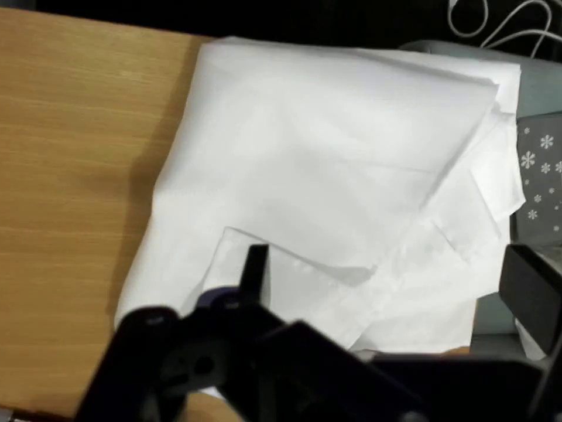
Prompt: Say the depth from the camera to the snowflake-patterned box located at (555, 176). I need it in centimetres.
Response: about 87.5 cm

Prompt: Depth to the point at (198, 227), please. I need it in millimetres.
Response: about 440 mm

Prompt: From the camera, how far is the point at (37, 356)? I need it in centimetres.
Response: about 48.0 cm

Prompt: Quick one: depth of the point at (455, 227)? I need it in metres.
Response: about 0.506 m

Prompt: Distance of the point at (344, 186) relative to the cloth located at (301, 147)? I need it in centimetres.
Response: about 6.5 cm

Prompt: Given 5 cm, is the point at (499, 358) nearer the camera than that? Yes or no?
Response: no

